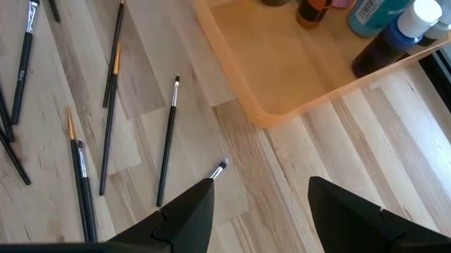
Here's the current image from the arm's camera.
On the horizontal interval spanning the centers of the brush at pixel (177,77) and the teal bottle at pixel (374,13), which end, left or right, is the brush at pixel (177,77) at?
left
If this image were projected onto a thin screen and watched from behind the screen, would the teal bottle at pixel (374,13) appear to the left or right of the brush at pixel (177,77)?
left
